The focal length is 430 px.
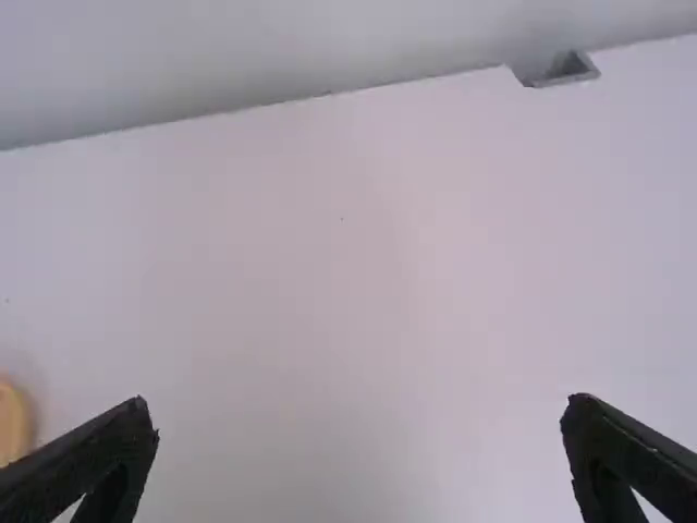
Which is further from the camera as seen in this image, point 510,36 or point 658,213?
point 510,36

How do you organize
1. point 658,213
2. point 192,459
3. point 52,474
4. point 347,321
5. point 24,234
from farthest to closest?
1. point 658,213
2. point 24,234
3. point 347,321
4. point 192,459
5. point 52,474

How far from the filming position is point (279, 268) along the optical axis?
0.777ft

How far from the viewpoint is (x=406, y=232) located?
0.826 ft

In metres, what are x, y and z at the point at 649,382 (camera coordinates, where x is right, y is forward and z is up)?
(0.146, 0.211, -0.059)

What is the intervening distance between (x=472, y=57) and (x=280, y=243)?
23.5cm

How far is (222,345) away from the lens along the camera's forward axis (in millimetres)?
214

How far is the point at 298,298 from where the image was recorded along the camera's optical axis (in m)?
0.23

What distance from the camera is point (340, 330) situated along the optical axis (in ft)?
0.72

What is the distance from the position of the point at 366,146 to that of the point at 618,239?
167 mm

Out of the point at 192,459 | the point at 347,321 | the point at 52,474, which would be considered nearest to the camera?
the point at 52,474

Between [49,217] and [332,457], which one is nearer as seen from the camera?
[332,457]

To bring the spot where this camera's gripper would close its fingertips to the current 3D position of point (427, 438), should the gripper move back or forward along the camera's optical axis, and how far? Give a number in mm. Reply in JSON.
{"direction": "forward", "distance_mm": 100}

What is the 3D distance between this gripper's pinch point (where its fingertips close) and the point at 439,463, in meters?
0.12

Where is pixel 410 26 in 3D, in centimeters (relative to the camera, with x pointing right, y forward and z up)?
(3.8, 31.0, 17.5)

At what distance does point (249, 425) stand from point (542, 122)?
277mm

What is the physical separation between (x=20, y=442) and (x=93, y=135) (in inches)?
7.73

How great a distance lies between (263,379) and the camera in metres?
0.21

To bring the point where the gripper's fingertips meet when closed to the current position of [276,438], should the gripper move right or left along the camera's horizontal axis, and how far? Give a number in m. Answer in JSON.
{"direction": "left", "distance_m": 0.038}

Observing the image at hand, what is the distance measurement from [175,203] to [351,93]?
0.492ft

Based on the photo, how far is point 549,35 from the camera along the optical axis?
34.8cm

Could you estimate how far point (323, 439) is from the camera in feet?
0.63

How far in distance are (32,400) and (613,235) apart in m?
0.32

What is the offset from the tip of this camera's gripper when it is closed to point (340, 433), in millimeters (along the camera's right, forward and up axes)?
(-9, 100, -42)

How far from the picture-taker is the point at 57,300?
22.3 cm

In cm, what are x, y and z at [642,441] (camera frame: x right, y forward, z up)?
(4.7, 7.0, -2.9)
